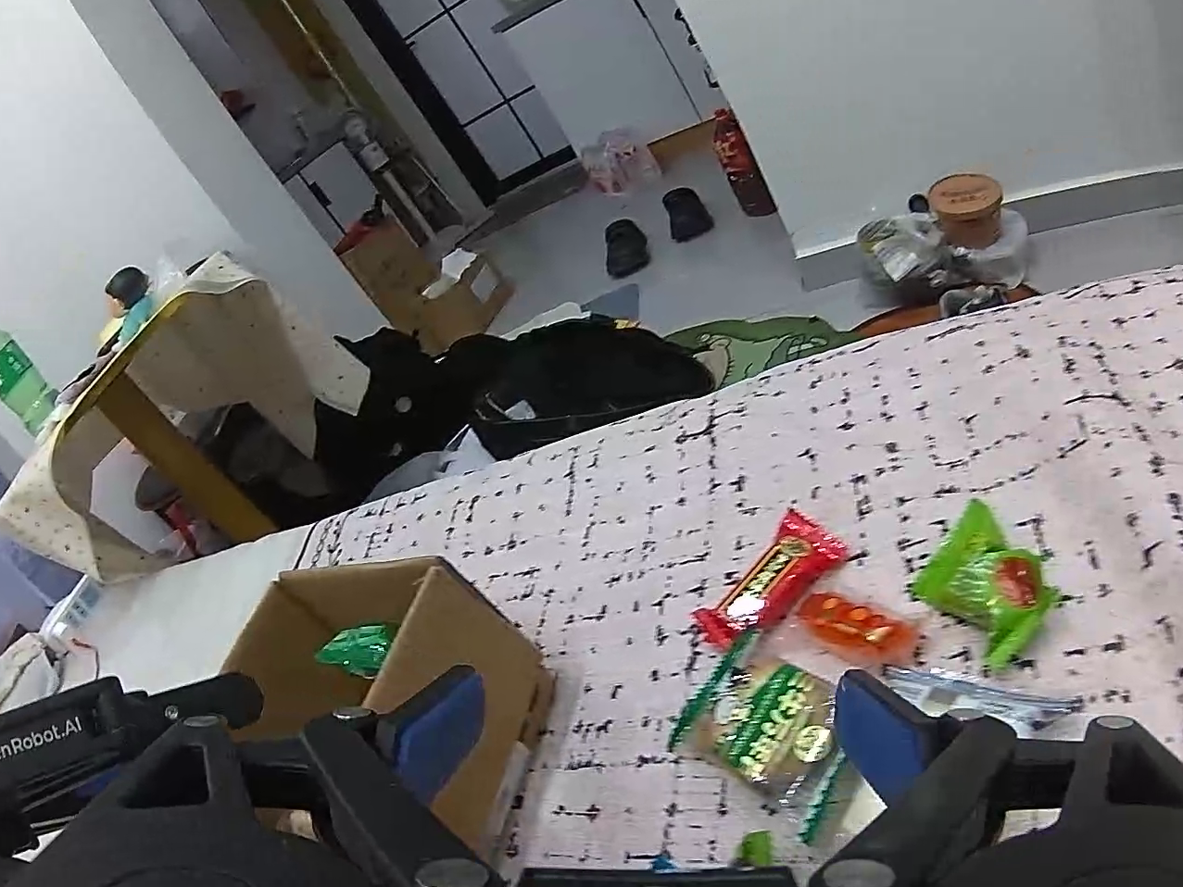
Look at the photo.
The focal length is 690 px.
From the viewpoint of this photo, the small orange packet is 254 mm away.
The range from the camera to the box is 267 mm.
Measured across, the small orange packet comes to 24 mm.
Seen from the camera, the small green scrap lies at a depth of 224 mm.
